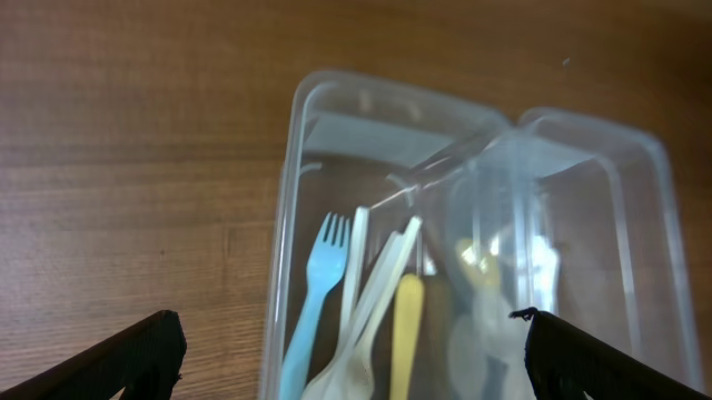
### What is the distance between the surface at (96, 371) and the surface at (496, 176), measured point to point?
216mm

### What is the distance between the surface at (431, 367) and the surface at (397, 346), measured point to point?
35mm

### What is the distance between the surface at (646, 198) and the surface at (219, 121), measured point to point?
312mm

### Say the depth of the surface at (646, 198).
259mm

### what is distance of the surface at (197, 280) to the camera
230mm

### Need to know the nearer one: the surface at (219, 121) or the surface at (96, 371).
the surface at (96, 371)

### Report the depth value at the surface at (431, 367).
274mm

